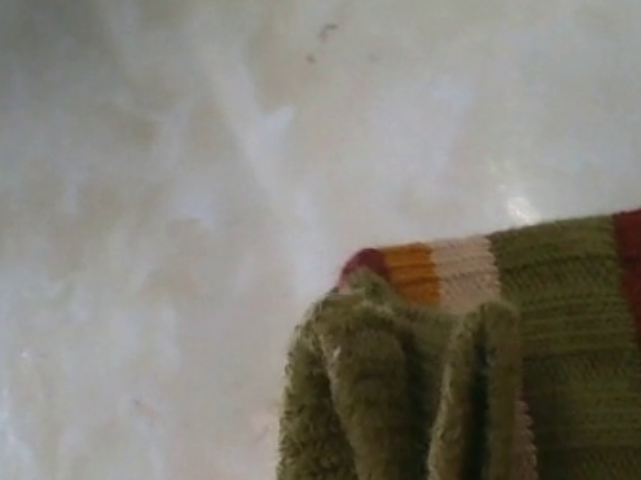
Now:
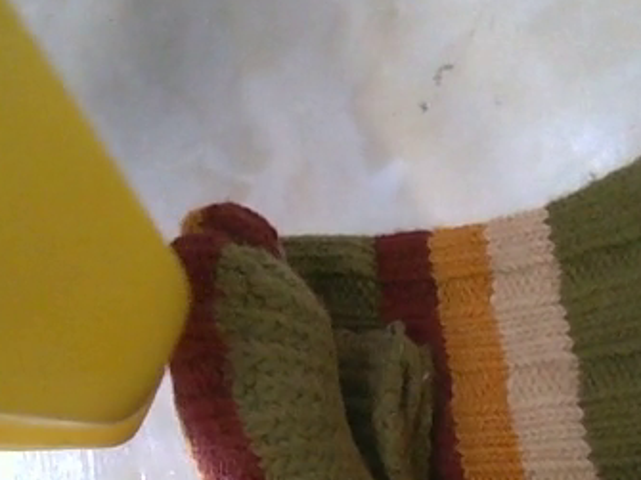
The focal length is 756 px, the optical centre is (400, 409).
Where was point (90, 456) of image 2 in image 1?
[4, 367]
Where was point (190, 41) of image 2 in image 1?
out of view
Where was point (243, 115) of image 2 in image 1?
[151, 61]
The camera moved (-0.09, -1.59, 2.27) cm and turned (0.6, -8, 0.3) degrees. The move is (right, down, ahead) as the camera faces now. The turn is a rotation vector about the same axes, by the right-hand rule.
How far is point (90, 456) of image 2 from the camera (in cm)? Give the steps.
Same point in image 1: (4, 367)
Lens distortion: small
Corrected for the turn = (4, 367) rotated by (-0.6, 8, -0.3) degrees = (130, 379)
Parallax in y = 379 − 456 = -77 px
Pixels from centre = 379 − 409 = -30 px
Depth = (focal length × move down − pixels from centre × move ahead) ÷ parallax = (756 × (-1.59) − (-30) × 2.27) ÷ (-77) = (-1202.04 − (-68.1)) ÷ (-77) = -1133.94 ÷ (-77) = 14.7 cm
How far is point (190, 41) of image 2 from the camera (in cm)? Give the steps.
Same point in image 1: out of view, so can't triangulate
Depth by eye ≈ 14.8 cm
